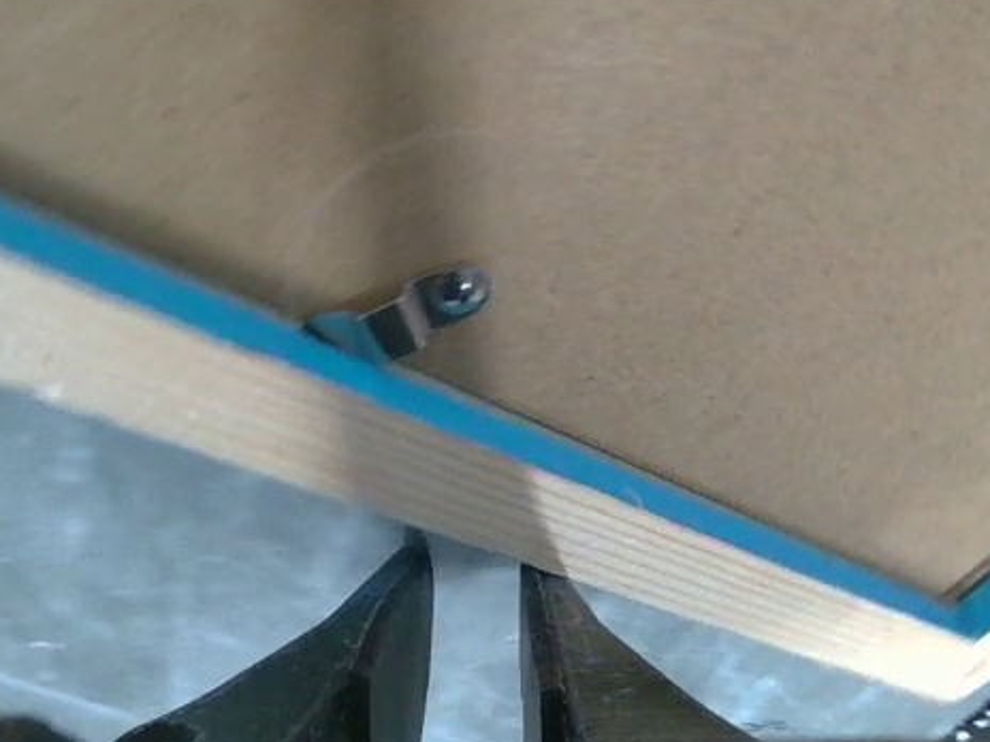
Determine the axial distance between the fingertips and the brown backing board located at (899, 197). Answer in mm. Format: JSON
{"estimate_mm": 24}
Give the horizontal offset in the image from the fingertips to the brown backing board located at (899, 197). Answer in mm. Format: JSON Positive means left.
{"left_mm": -58}
